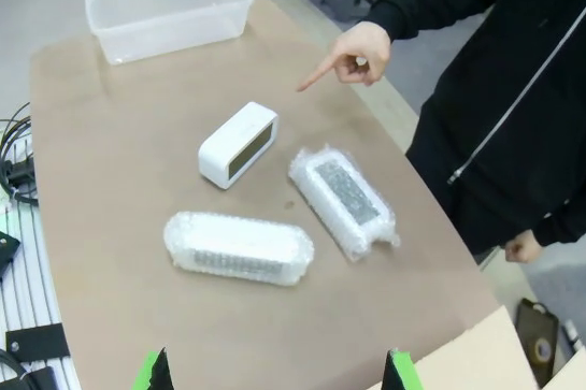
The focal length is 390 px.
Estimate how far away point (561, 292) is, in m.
1.50
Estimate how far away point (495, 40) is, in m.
0.49
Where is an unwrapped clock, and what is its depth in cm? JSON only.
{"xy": [238, 143], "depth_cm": 52.7}
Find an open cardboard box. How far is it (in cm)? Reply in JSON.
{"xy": [482, 377], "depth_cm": 36.0}
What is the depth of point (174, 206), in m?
0.56
